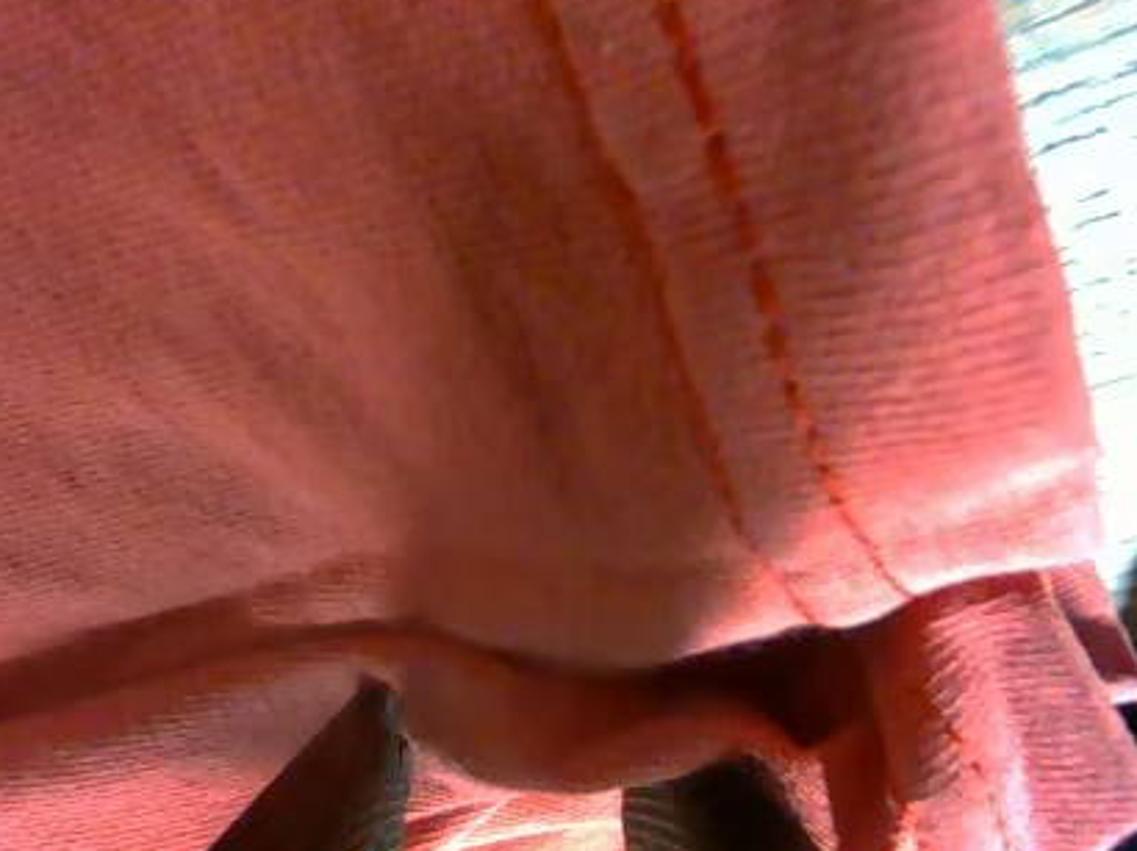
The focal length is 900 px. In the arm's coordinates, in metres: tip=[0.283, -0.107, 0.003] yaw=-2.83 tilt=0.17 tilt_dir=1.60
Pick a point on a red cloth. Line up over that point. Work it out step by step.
Red cloth: pixel (317, 300)
Going straight down, the gripper lands at: (508, 740)
Gap right in the image ≈ -0.017 m
Gap up in the image ≈ 0.046 m
Image right, in the arm's axes = (cos(yaw), sin(yaw)) = (cos(-2.83), sin(-2.83)) = (-0.952, -0.307)
Image up, in the arm's axes = (-sin(yaw), cos(yaw)) = (0.307, -0.952)
Move = gap right * image right + gap up * image up = -0.017 * (-0.952, -0.307) + 0.046 * (0.307, -0.952) = (0.030, -0.039) m
Goal = tip + move = (0.283, -0.107) + (0.030, -0.039) = (0.313, -0.146) m
Distance to move = sqrt(0.030^2 + (-0.039)^2) = 0.049 m
Already lined up (within 0.02 m)? 0.049 >= 0.02, so no
